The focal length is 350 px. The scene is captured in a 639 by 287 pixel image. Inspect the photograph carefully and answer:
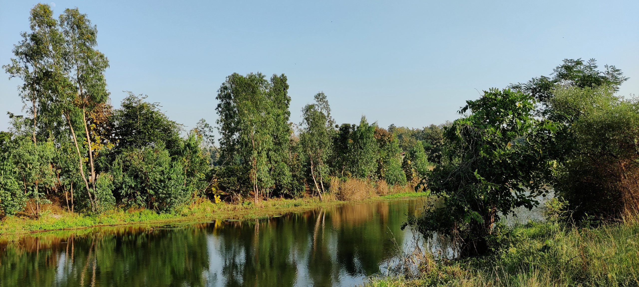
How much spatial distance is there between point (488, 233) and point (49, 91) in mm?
22819

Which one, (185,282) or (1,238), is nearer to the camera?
(185,282)

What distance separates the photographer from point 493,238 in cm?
969

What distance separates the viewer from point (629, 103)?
10.2 meters

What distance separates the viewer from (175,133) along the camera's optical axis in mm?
26734

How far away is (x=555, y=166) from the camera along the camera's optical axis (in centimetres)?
1195

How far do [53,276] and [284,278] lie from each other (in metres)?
7.79

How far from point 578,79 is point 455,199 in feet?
49.1

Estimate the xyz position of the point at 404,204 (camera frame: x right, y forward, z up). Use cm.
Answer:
(762, 3167, -551)

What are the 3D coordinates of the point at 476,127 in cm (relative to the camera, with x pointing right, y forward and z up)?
(438, 981, 45)

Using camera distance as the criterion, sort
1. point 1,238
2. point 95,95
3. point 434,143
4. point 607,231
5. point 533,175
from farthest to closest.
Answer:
point 434,143, point 95,95, point 1,238, point 533,175, point 607,231

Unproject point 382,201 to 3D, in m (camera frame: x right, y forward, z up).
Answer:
(6.12, 34.19, -5.66)

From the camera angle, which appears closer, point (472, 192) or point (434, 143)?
point (472, 192)

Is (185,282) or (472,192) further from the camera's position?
(185,282)

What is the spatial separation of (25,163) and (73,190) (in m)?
3.64

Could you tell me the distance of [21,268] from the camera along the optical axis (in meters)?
12.7

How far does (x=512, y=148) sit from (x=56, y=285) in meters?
14.2

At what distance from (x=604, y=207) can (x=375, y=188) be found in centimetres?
2820

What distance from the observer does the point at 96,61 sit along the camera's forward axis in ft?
68.7

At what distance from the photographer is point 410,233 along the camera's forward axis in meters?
17.5

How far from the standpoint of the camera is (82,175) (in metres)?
21.1

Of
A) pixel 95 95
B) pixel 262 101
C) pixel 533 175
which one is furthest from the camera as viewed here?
pixel 262 101

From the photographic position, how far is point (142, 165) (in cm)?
2308
